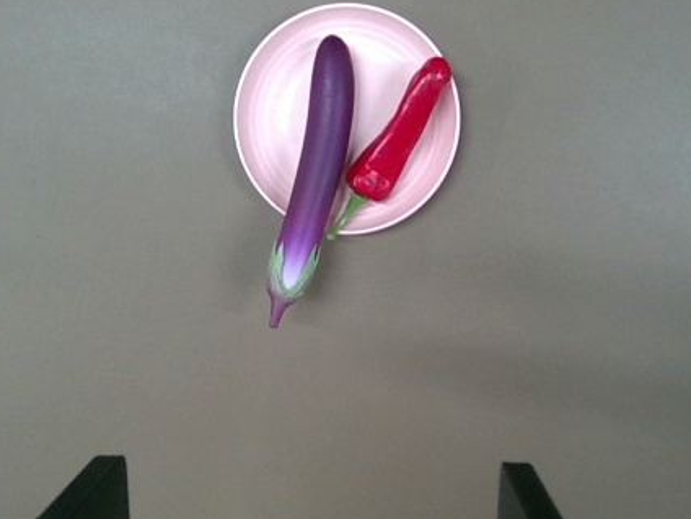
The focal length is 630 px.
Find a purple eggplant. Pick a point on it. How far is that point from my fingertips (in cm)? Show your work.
Where the fingertips would meet: at (314, 499), depth ≈ 16.4 cm
Purple eggplant: at (333, 90), depth ≈ 52.6 cm
Ahead = object depth - fingertip depth = 52.6 - 16.4 = 36.2 cm
Right of the fingertips ≈ -0.7 cm
Down from the fingertips ≈ -20.3 cm
Straight-line distance = sqrt(ahead^2 + right^2 + down^2) = sqrt(36.2^2 + (-0.7)^2 + (-20.3)^2) = 41.5 cm
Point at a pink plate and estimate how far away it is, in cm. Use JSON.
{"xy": [390, 48], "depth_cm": 55.5}
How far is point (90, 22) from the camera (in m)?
0.56
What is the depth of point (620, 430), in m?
0.61
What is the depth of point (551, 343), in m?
0.60
